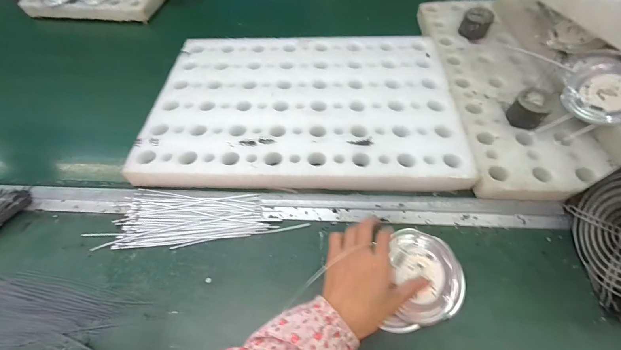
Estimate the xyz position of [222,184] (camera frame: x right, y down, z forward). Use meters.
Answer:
(-0.136, 0.014, 0.427)

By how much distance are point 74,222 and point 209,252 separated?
0.233 m

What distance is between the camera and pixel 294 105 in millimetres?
511

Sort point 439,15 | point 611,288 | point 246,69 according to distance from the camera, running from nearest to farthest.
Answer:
point 611,288
point 246,69
point 439,15

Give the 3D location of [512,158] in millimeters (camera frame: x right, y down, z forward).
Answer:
(314, -25, 432)

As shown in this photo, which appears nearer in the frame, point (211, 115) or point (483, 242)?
point (483, 242)

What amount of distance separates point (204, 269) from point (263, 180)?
149mm

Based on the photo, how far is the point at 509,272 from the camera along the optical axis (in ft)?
1.221

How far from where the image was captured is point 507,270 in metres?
0.374

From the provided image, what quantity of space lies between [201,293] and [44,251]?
0.855 ft

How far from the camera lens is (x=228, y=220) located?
16.34 inches

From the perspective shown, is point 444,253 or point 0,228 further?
point 0,228

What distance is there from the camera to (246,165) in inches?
17.13

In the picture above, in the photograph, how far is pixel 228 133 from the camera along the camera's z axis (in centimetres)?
47.6

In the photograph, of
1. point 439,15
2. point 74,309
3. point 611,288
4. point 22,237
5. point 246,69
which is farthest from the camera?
point 439,15

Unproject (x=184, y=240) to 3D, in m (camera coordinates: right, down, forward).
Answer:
(-0.184, 0.096, 0.405)

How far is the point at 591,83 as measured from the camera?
1.446 ft

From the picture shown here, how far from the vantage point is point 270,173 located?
43.2cm

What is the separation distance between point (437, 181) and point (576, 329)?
0.762 ft

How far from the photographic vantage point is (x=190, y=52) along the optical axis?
61.1 centimetres

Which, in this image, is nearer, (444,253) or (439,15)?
(444,253)

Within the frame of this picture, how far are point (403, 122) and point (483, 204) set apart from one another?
17.7 cm

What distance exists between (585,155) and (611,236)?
0.516ft
